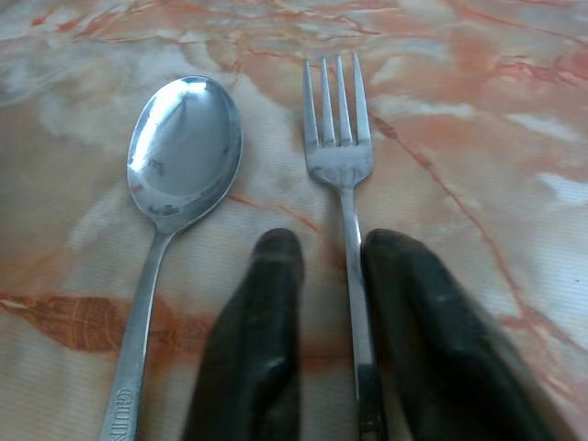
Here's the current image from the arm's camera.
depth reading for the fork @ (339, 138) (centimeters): 13.0
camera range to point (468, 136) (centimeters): 13.0
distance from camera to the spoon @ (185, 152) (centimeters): 13.3
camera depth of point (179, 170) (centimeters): 12.9
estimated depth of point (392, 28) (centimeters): 17.3
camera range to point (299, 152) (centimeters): 13.0
